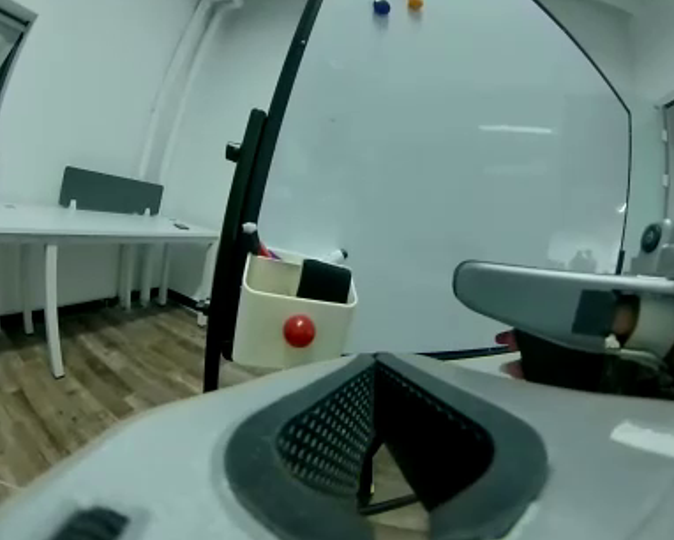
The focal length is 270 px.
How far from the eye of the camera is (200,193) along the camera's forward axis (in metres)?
1.972

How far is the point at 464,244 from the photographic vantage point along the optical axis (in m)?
0.423

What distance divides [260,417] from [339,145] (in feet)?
1.097

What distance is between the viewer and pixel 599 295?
7.2cm

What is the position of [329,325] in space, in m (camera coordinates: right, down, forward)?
(-0.008, 0.057, 0.275)

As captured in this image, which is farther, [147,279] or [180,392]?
[147,279]

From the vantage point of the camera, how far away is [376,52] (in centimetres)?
30.7

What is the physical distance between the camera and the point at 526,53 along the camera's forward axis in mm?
370

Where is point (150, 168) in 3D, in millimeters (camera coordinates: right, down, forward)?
(-1533, -769, 1848)

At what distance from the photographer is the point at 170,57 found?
5.107 ft

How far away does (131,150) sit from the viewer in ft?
5.417

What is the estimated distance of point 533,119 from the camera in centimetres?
40.8

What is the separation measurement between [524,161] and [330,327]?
488 mm

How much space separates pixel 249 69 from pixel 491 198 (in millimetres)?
2169

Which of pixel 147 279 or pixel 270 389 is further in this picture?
pixel 147 279

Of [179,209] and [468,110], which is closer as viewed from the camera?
[468,110]

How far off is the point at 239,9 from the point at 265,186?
103.95 inches

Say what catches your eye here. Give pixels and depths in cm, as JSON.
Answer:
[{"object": "box", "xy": [265, 313], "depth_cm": 25.4}]
